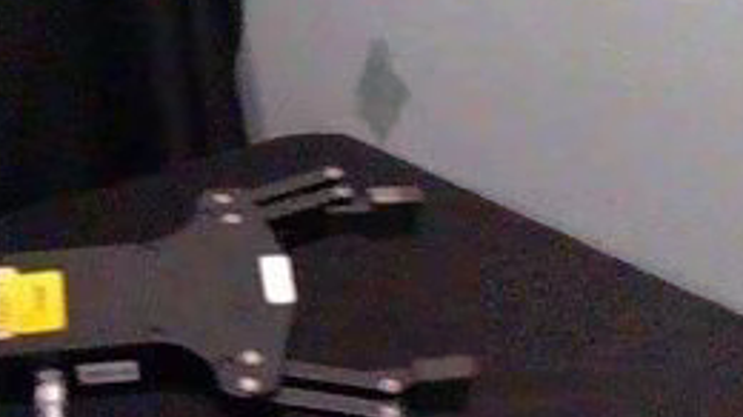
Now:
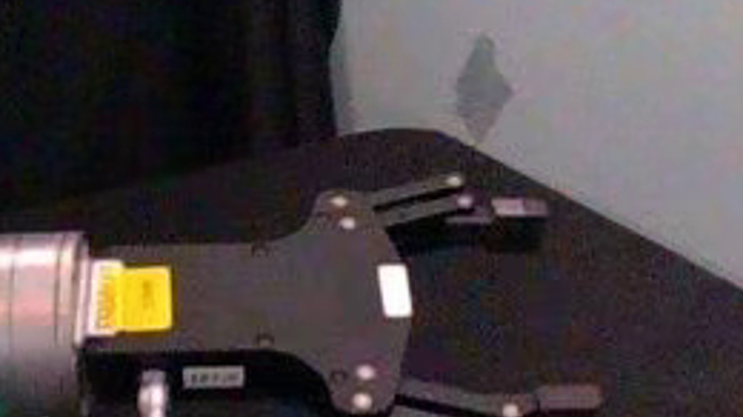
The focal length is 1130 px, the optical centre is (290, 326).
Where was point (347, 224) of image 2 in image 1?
[231, 219]
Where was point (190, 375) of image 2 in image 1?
[85, 372]
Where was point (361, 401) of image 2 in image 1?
[247, 384]
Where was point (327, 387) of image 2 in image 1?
[214, 373]
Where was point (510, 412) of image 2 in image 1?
[389, 386]
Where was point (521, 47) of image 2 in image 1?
[414, 45]
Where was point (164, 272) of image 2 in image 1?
[56, 276]
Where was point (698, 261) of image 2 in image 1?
[591, 242]
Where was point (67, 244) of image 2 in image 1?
out of view
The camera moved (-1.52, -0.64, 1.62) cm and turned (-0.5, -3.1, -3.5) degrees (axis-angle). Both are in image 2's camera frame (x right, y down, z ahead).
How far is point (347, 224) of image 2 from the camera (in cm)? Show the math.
Match in image 1: (231, 219)
Lens distortion: small
With the camera's turn undone = (231, 219) rotated by (0.5, 3.1, 3.5) degrees = (299, 208)
Parallax in x = 299 - 347 = -48 px
Pixels from centre = 299 - 290 = 9 px
Depth = (focal length · move right - pixels from centre · move ahead) / parallax = (1130 · (-1.52) - 9 · 1.62) / (-48) = (-1717.6 - 14.58) / (-48) = -1732.18 / (-48) = 36.1 cm
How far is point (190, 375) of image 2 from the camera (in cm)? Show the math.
Match in image 1: (85, 372)
Lens distortion: small
With the camera's turn undone = (85, 372) rotated by (0.5, 3.1, 3.5) degrees = (146, 351)
Parallax in x = 146 - 190 = -44 px
Pixels from centre = 146 - 290 = -144 px
Depth = (focal length · move right - pixels from centre · move ahead) / parallax = (1130 · (-1.52) - (-144) · 1.62) / (-44) = (-1717.6 - (-233.28)) / (-44) = -1484.32 / (-44) = 33.7 cm
